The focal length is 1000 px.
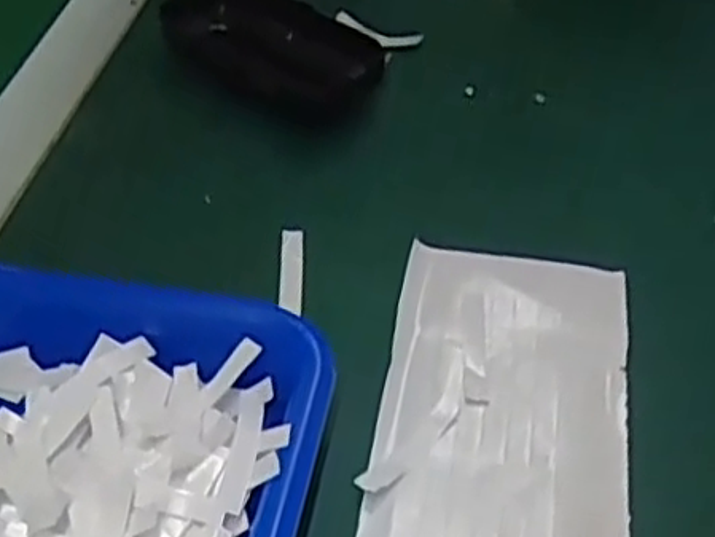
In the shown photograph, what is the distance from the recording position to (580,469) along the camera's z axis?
1.070ft

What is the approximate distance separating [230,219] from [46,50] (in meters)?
0.167

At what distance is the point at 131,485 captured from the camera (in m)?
0.281

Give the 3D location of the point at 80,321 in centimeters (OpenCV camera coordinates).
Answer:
(-9.6, 1.8, 33.8)

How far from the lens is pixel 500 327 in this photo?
0.363 m

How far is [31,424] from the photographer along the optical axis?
0.304 m

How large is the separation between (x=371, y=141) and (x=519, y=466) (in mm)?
196

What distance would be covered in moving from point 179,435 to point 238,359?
0.033m

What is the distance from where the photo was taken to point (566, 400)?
1.134 feet

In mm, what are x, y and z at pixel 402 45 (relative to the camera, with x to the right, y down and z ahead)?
(21, -107, 500)

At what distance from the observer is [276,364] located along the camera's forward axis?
321 mm

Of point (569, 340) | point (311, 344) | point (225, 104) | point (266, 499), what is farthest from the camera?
point (225, 104)

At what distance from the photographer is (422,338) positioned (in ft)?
1.171

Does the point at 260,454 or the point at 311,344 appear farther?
the point at 311,344

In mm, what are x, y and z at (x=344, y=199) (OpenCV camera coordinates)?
(-7, -32, 479)

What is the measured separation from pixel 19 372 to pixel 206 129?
160 millimetres

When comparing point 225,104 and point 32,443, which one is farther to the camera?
point 225,104

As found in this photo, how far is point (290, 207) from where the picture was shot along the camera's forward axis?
462mm

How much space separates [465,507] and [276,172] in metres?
0.202

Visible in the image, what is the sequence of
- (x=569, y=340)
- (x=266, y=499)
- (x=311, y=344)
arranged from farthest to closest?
1. (x=569, y=340)
2. (x=311, y=344)
3. (x=266, y=499)

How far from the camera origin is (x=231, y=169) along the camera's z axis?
45.7 centimetres

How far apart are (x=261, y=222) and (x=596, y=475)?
20.9 centimetres

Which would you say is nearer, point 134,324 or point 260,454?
point 260,454
